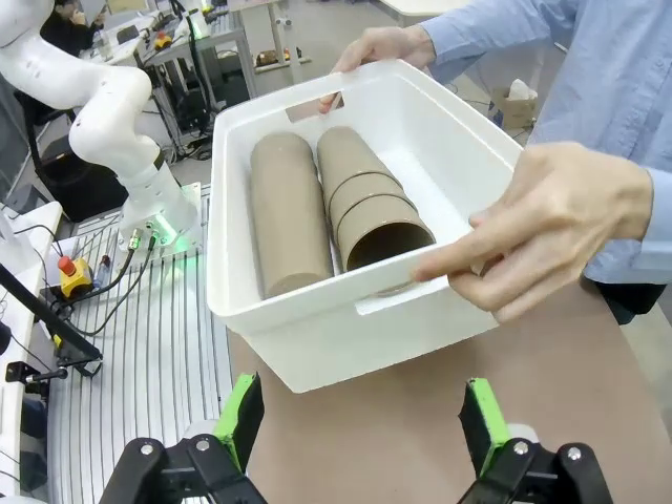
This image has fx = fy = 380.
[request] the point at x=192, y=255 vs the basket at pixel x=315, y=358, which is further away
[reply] The point at x=192, y=255
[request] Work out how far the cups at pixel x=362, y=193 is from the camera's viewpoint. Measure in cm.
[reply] 33.9 centimeters
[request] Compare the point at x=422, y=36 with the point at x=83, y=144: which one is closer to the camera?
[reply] The point at x=422, y=36
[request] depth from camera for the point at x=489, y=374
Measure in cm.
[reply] 47.2 centimeters
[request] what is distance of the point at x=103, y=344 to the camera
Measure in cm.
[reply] 70.9 centimeters
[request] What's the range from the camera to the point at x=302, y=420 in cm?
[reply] 46.6 centimeters
